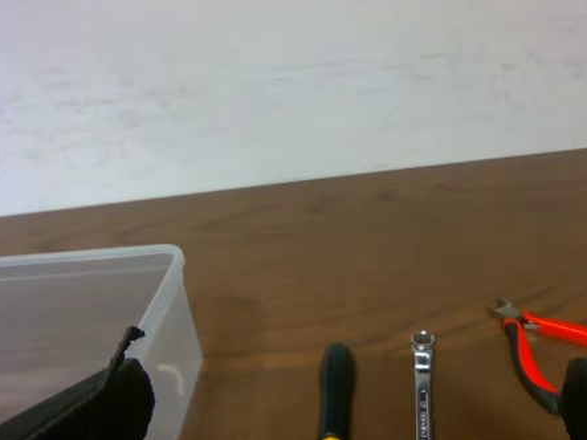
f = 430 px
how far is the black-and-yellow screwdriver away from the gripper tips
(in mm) 216
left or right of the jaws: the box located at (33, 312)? left
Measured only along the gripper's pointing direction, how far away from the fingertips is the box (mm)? 178
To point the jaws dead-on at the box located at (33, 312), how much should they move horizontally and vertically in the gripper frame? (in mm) 226 left, 102 down
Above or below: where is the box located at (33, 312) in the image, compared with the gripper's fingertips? above
